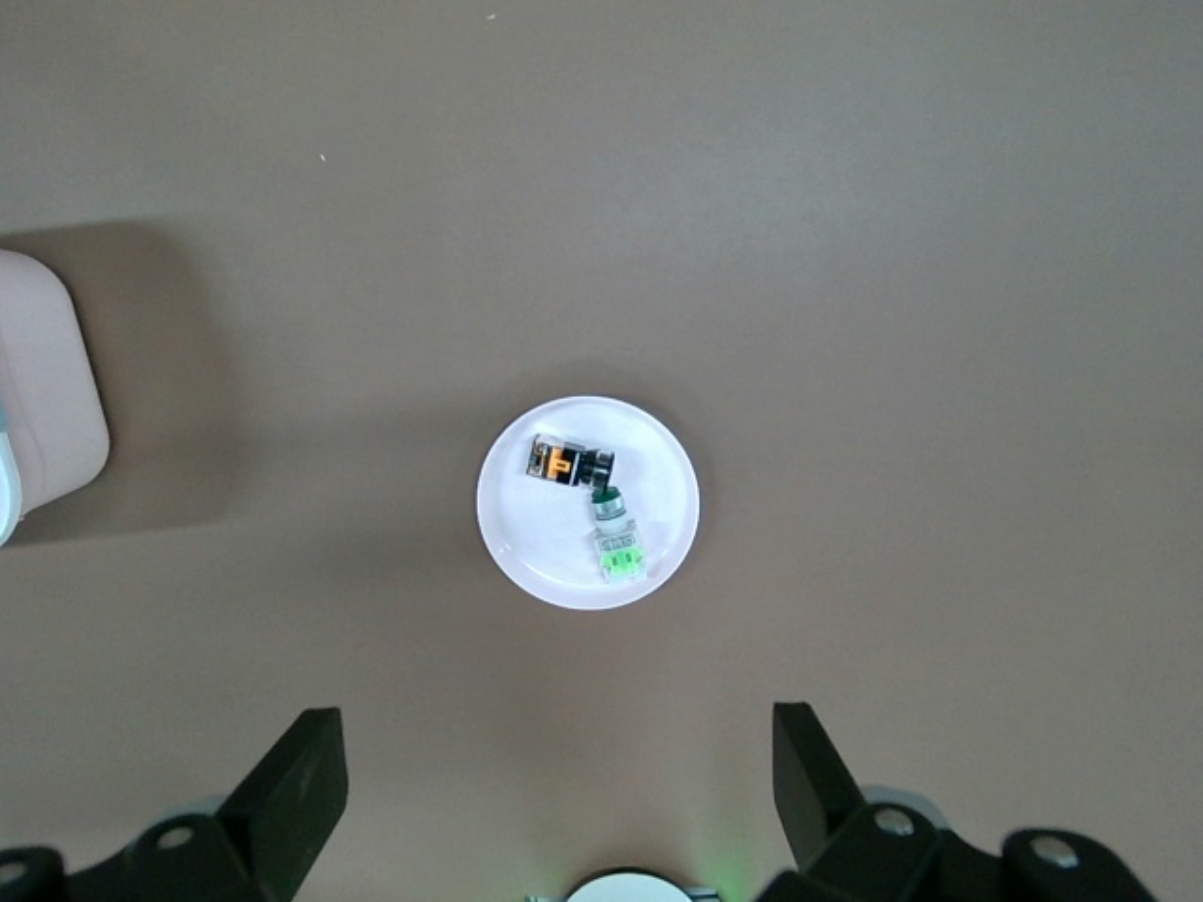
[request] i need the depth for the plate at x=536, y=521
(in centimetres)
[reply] The plate at x=536, y=521 sits about 61.9 centimetres away.
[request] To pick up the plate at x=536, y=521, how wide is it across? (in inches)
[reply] It measures about 7.2 inches.
